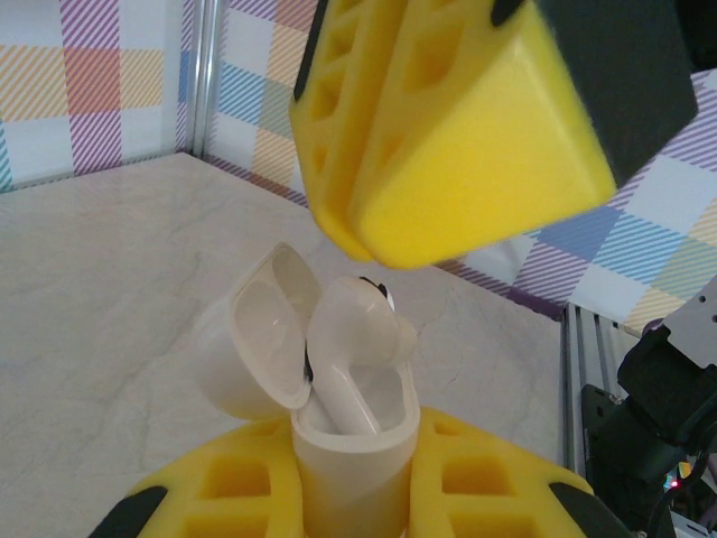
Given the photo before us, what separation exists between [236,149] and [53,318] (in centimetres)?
53.0

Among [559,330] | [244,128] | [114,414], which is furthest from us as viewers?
[244,128]

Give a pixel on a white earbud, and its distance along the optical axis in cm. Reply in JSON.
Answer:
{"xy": [356, 331], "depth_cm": 7.3}

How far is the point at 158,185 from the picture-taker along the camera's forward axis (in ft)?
2.207

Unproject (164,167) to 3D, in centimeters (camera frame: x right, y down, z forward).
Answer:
(-31.5, -17.2, 73.3)

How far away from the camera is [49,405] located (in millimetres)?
329

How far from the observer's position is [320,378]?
0.070 metres

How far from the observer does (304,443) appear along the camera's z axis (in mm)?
64

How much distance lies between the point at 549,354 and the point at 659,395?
208 millimetres

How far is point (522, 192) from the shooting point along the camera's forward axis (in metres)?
0.065

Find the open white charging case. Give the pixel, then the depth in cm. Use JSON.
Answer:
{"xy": [354, 482], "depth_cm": 6.4}

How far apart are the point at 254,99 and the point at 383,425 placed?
81.7cm

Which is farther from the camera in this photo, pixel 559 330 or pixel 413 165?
pixel 559 330

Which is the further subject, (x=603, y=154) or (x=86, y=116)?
(x=86, y=116)

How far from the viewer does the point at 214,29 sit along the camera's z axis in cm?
74.6

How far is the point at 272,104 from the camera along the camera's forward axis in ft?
2.566

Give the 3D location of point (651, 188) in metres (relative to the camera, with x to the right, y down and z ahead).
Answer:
(0.416, -0.114, 0.606)

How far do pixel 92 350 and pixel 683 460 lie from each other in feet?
1.741

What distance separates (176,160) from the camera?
768mm
